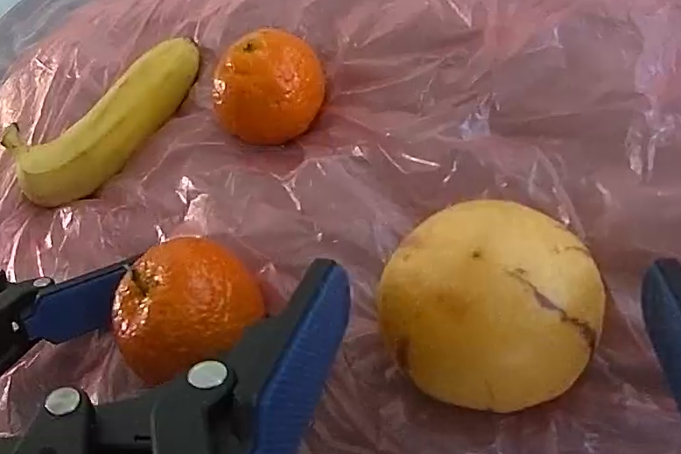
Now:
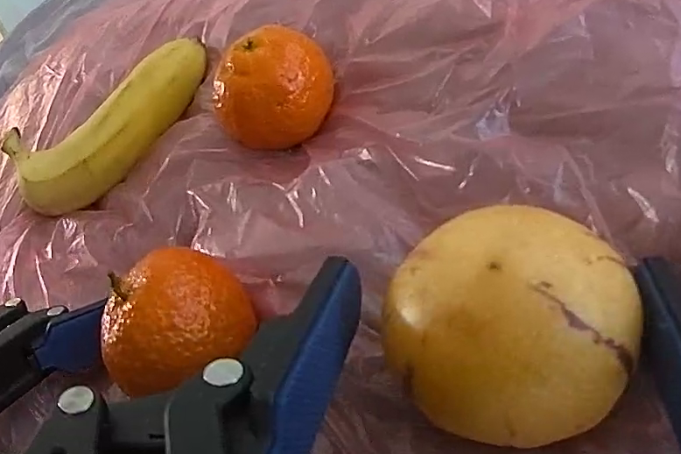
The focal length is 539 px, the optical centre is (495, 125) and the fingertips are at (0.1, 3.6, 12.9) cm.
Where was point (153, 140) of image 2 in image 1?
[150, 134]
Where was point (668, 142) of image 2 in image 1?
[632, 142]
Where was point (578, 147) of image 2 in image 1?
[551, 147]
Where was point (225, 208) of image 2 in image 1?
[222, 193]
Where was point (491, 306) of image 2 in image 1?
[474, 289]
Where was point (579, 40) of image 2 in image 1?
[553, 50]
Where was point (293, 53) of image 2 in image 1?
[290, 55]
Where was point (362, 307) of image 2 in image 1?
[354, 298]
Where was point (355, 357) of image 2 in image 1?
[353, 334]
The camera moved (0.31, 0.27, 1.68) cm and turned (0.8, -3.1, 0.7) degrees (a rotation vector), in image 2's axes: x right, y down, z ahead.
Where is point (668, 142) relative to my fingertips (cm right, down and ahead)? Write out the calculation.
Same point in image 1: (632, 142)
Lens distortion: small
Corrected for the turn = (632, 142) rotated by (-0.8, 3.1, -0.7) degrees = (664, 148)
Disparity in y = 148 - 142 = 6 px, too small to triangulate
Depth by eye ~ 13.0 cm
Right of the camera = (x - centre x) * depth / focal length = (668 - 495) * 13.0 / 539 = 4.2 cm
Down from the camera = (y - centre y) * depth / focal length = (142 - 125) * 13.0 / 539 = 0.4 cm
Offset = (right, down, depth) - fingertips = (4.2, 0.4, 13.0) - (0.1, 3.6, 12.9) = (4.1, -3.2, 0.1) cm
Between the fingers? no
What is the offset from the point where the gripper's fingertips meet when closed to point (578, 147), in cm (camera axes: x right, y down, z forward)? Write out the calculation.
Same point in image 1: (551, 147)
Lens distortion: small
Corrected for the turn = (551, 147) rotated by (-0.8, 3.1, -0.7) degrees = (581, 154)
Disparity in y = 154 - 147 = 7 px, too small to triangulate
Depth by eye ~ 13.7 cm
Right of the camera = (x - centre x) * depth / focal length = (578 - 495) * 13.7 / 539 = 2.1 cm
Down from the camera = (y - centre y) * depth / focal length = (147 - 125) * 13.7 / 539 = 0.6 cm
Offset = (right, down, depth) - fingertips = (2.1, 0.6, 13.7) - (0.1, 3.6, 12.9) = (2.0, -3.0, 0.8) cm
Between the fingers? no
